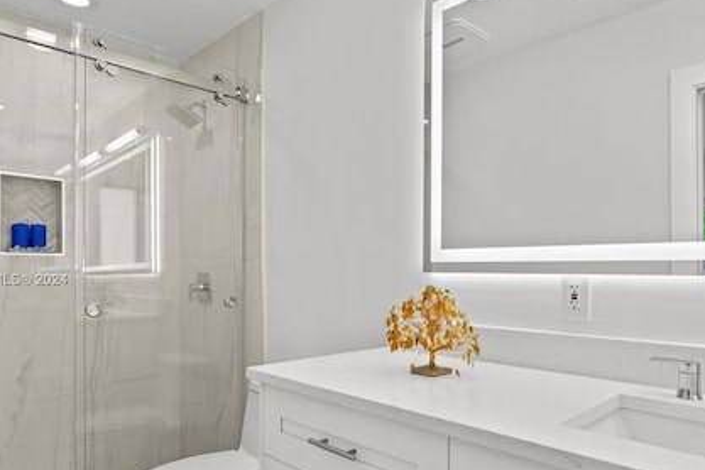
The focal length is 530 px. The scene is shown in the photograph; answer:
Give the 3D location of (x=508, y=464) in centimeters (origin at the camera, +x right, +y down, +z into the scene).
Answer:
(25, 37, 81)

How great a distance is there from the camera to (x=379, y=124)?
191cm

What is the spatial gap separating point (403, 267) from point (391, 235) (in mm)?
123

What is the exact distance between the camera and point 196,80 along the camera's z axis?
243 cm

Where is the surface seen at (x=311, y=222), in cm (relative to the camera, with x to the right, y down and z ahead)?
(-16, -5, 218)

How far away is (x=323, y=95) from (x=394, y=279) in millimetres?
833

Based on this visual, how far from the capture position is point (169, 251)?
2303 mm

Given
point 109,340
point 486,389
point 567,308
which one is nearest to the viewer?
point 486,389

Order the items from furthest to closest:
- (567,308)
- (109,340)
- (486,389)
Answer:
(109,340)
(567,308)
(486,389)

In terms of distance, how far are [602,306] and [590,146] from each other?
0.41 meters

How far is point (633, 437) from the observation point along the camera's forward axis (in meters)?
1.03

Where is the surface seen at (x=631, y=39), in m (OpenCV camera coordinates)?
(0.69, -0.48, 1.30)

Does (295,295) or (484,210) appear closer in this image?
(484,210)

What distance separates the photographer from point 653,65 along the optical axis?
125 cm

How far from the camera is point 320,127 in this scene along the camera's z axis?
2171 mm

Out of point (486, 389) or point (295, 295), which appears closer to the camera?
point (486, 389)

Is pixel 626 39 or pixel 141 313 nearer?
pixel 626 39

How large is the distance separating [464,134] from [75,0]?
194 centimetres

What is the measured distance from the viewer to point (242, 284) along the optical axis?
250 cm

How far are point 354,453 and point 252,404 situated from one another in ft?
3.54

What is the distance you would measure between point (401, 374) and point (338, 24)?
4.69ft

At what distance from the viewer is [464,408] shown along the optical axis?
96cm

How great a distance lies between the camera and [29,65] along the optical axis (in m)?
2.64
